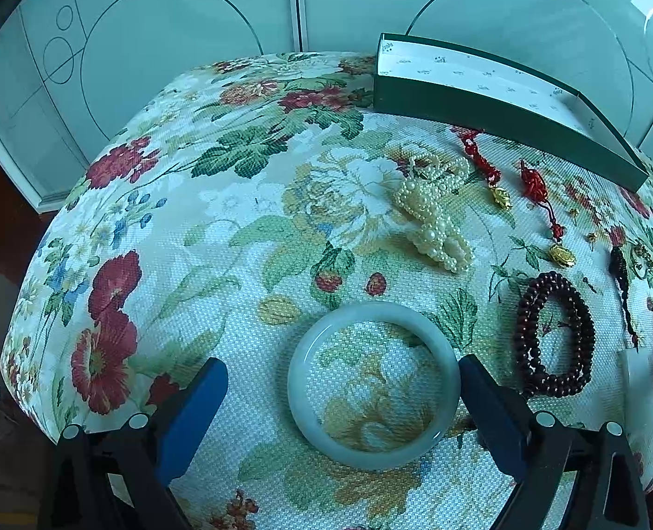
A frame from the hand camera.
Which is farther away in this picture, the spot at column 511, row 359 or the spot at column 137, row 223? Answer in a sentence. Comparing the spot at column 137, row 223 and the spot at column 511, row 359, the more distant object is the spot at column 137, row 223.
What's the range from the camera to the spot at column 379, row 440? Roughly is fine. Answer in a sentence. In camera coordinates, the spot at column 379, row 440 has a depth of 96 mm.
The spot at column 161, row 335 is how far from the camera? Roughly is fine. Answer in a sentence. The spot at column 161, row 335 is at a depth of 125 mm.
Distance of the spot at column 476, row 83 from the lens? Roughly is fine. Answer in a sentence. Relative to the camera, the spot at column 476, row 83 sits at a depth of 272 mm.
